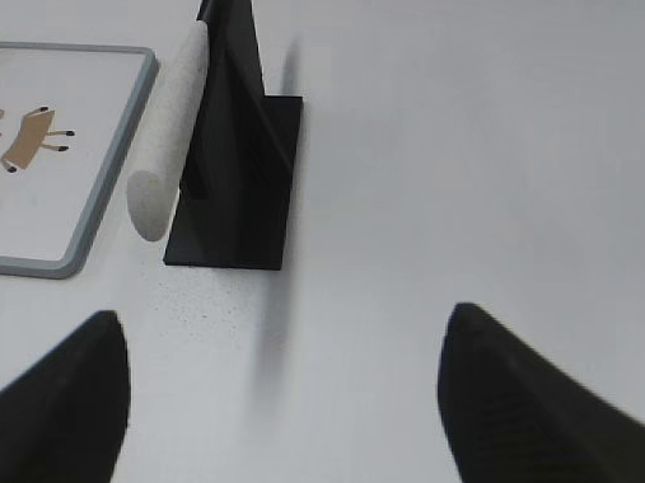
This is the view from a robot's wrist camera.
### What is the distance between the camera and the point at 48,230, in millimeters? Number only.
424

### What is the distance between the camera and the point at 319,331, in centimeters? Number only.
38.4

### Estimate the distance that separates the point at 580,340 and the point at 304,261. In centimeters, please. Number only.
17.2

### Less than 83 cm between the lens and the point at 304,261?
yes

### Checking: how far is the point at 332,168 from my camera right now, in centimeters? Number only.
45.3

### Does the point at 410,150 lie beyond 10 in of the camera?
yes

